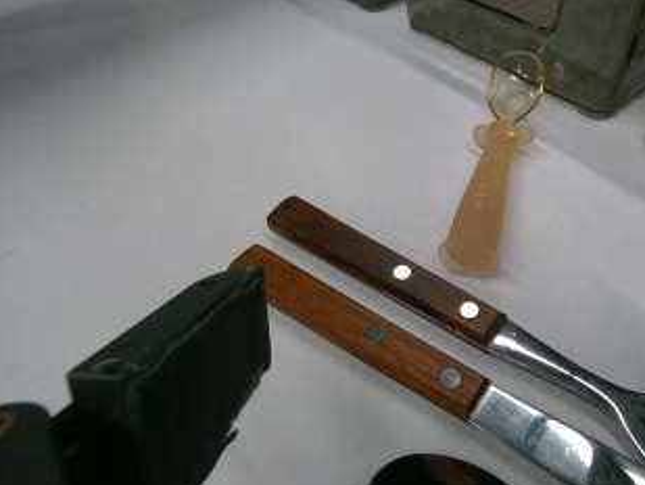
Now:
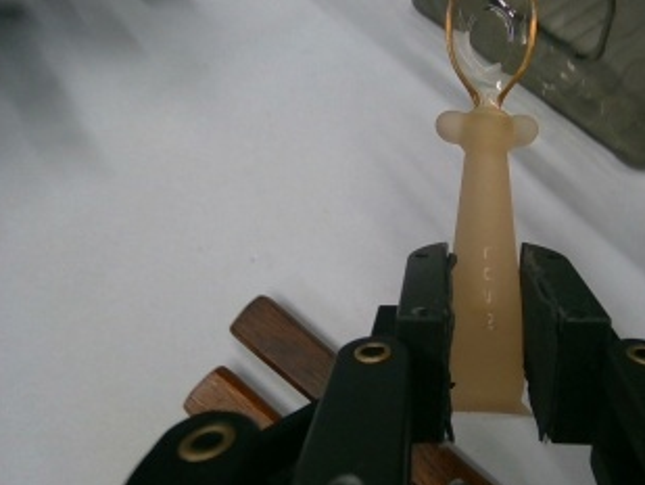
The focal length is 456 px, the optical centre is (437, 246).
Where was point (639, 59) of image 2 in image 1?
[587, 20]
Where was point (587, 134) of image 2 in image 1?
[554, 99]
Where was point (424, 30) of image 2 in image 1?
[420, 41]
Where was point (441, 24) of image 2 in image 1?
[433, 35]
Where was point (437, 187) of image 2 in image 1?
[436, 133]
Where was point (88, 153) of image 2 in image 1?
[135, 122]
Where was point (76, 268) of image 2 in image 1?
[123, 197]
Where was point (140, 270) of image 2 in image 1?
[182, 195]
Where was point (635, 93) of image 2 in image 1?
[587, 49]
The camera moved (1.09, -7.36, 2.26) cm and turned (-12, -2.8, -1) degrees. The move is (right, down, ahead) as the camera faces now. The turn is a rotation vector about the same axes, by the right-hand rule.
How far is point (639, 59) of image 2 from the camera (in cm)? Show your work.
Match in image 1: (587, 20)
Lens distortion: small
With the camera's turn undone = (587, 20) rotated by (12, 2.8, 1) degrees = (641, -118)
Disparity in y = -118 - 59 = -177 px
Pixels from centre = -118 - 246 = -364 px
Depth = (focal length × move down - pixels from centre × move ahead) / disparity = (456 × (-7.36) - (-364) × 2.26) / (-177) = (-3356.16 - (-822.64)) / (-177) = -2533.52 / (-177) = 14.3 cm
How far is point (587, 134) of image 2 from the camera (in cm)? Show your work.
Match in image 1: (554, 99)
Lens distortion: small
With the camera's turn undone = (554, 99) rotated by (12, 2.8, 1) degrees = (595, -17)
Disparity in y = -17 - 134 = -151 px
Pixels from centre = -17 - 246 = -263 px
Depth = (focal length × move down - pixels from centre × move ahead) / disparity = (456 × (-7.36) - (-263) × 2.26) / (-151) = (-3356.16 - (-594.38)) / (-151) = -2761.78 / (-151) = 18.3 cm
